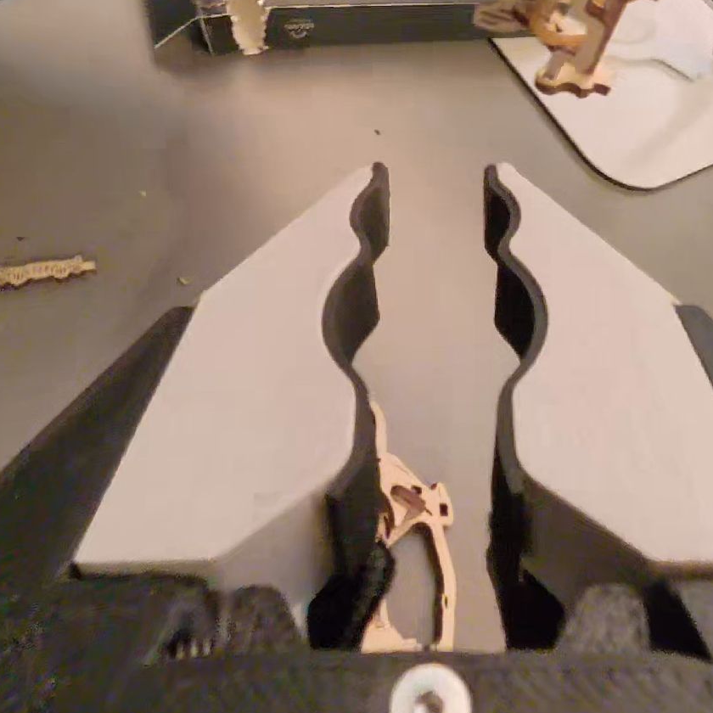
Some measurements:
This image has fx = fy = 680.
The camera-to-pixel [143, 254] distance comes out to 252 mm.
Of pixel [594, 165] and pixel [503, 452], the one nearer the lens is pixel [503, 452].
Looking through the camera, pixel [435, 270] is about 269 mm away.
